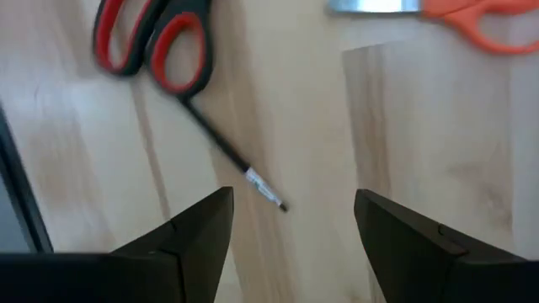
The thin brush at x=235, y=157 is positioned to the gripper's left.
Along where the gripper points, the separation between its tips and the thin brush at x=235, y=157 is 64 millimeters.
